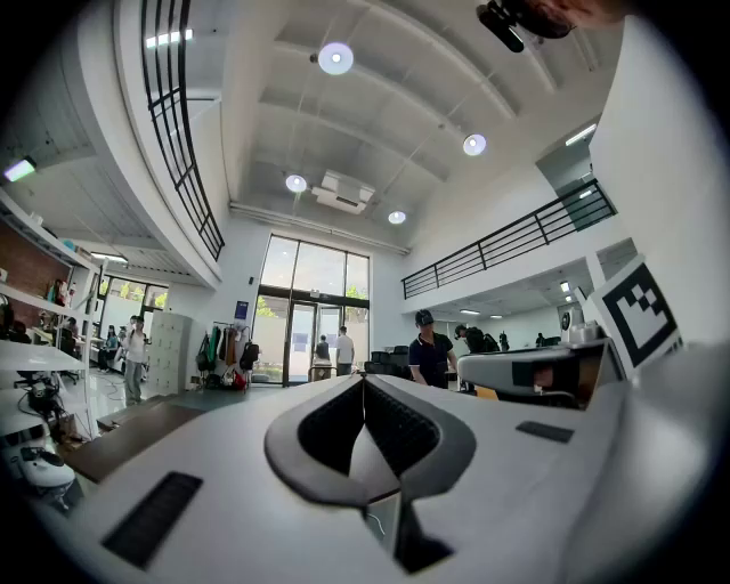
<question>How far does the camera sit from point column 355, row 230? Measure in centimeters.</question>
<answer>594 centimeters.</answer>
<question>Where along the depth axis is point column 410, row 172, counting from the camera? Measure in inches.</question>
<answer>179 inches.</answer>
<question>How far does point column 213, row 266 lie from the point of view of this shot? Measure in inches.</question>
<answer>124 inches.</answer>
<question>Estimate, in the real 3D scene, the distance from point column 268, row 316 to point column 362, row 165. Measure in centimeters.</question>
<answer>507 centimeters.</answer>
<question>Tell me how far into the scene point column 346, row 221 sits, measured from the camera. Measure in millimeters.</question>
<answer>5857 millimeters.</answer>
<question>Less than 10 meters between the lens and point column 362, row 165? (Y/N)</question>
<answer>Y.</answer>
